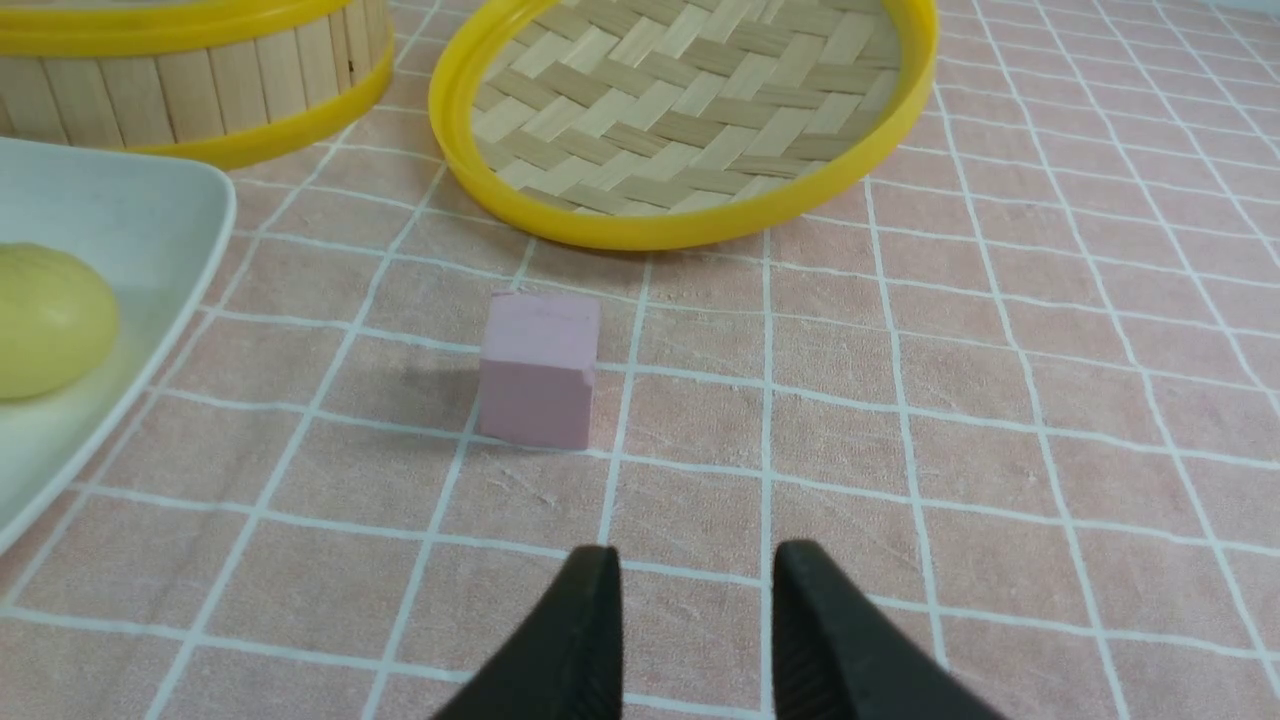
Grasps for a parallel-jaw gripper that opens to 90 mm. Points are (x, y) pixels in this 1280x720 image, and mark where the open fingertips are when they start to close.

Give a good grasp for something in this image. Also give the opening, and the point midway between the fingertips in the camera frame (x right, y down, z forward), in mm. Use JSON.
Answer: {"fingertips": [[455, 381], [625, 400]], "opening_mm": 55, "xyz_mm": [-38, 5, 294]}

